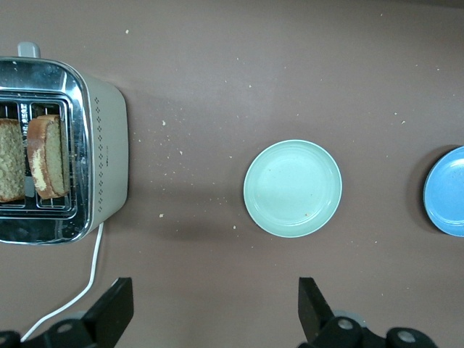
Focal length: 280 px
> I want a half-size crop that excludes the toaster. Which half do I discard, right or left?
Left.
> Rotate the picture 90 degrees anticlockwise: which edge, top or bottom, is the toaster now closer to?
Bottom.
